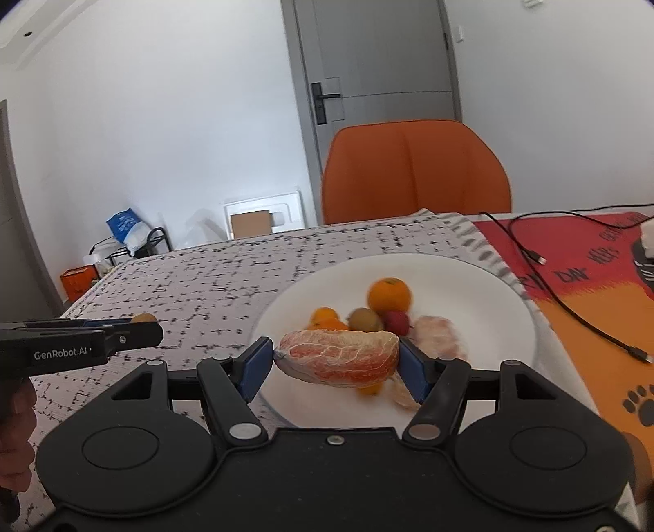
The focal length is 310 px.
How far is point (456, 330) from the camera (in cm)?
20.5
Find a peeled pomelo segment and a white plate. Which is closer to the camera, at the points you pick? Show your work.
Peeled pomelo segment: pixel (341, 359), depth ≈ 12.3 cm
White plate: pixel (493, 322), depth ≈ 20.7 cm
Depths: 12.3 < 20.7
Closer to the camera: peeled pomelo segment
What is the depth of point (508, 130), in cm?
100.6
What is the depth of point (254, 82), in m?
1.38
